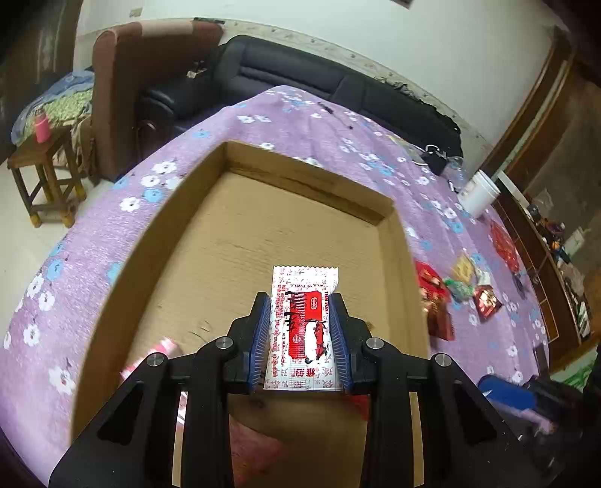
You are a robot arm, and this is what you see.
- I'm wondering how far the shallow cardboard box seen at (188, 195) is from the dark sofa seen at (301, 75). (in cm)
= 139.6
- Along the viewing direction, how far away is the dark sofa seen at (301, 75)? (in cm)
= 114.1
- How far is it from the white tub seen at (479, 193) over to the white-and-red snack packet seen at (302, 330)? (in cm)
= 57.2
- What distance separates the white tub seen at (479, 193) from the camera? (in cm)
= 43.1
